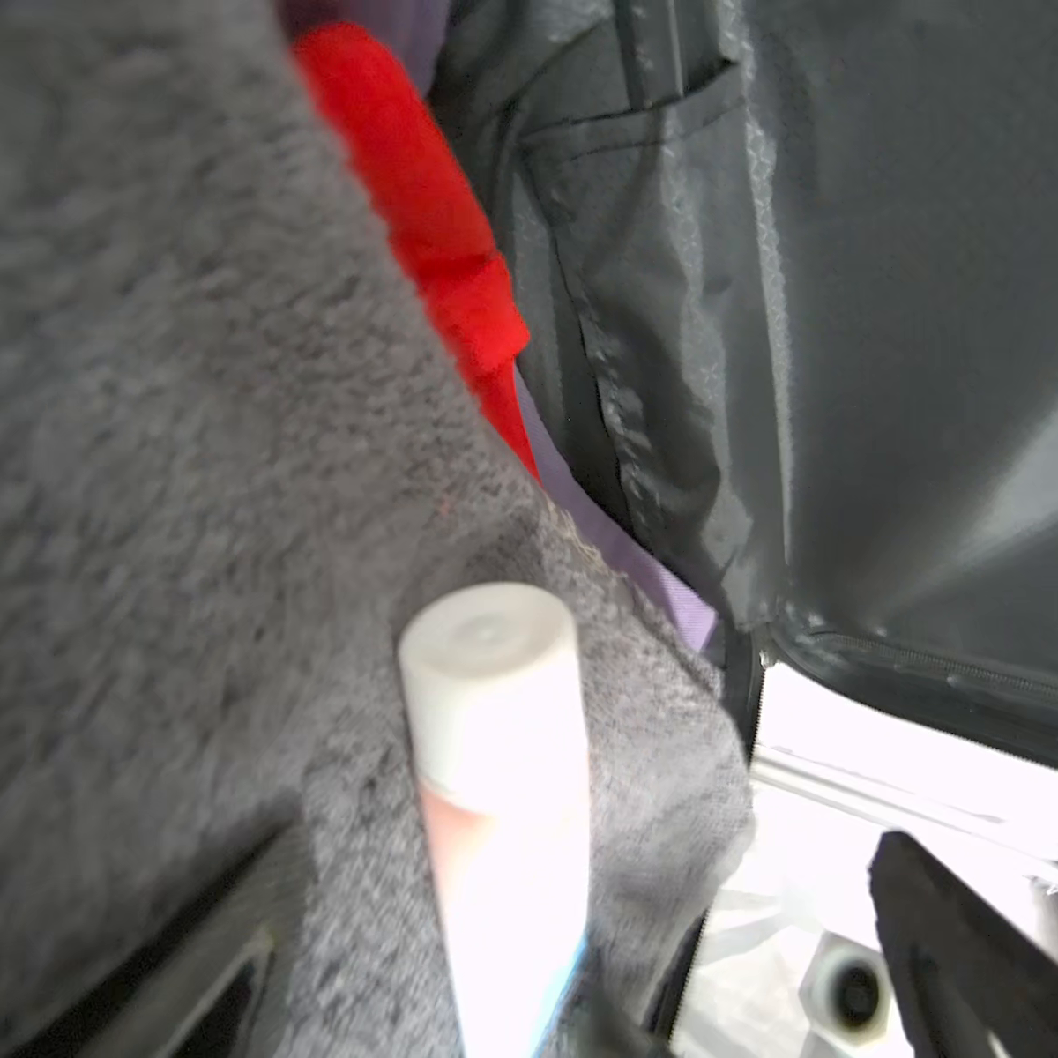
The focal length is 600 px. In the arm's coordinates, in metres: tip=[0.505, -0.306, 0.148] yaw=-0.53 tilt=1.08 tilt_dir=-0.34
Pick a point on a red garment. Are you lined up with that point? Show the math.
Red garment: at (405, 163)
Spot straight below the gripper: (466, 816)
Gap right in the image ≈ 0.007 m, ignoring height (the point only appears left of the landing spot because of the viewpoint)
Gap up in the image ≈ 0.098 m
Image right, in the arm's axes = (cos(yaw), sin(yaw)) = (cos(-0.53), sin(-0.53)) = (0.863, -0.506)
Image up, in the arm's axes = (-sin(yaw), cos(yaw)) = (0.506, 0.863)
Move = gap right * image right + gap up * image up = 0.007 * (0.863, -0.506) + 0.098 * (0.506, 0.863) = (0.056, 0.081) m
Goal = tip + move = (0.505, -0.306) + (0.056, 0.081) = (0.561, -0.225) m
Length of the move = sqrt(0.056^2 + 0.081^2) = 0.098 m
Lined up (within 0.02 m)? 0.098 >= 0.02, so no
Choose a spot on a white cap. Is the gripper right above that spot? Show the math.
White cap: at (516, 758)
Spot straight below the gripper: (466, 816)
Gap right in the image ≈ 0.006 m
Gap up in the image ≈ 0.009 m
Image right, in the arm's axes = (cos(yaw), sin(yaw)) = (cos(-0.53), sin(-0.53)) = (0.863, -0.506)
Image up, in the arm's axes = (-sin(yaw), cos(yaw)) = (0.506, 0.863)
Move = gap right * image right + gap up * image up = 0.006 * (0.863, -0.506) + 0.009 * (0.506, 0.863) = (0.010, 0.005) m
Goal = tip + move = (0.505, -0.306) + (0.010, 0.005) = (0.515, -0.301) m
Length of the move = sqrt(0.010^2 + 0.005^2) = 0.011 m
Lined up (within 0.02 m)? 0.011 < 0.02, so yes
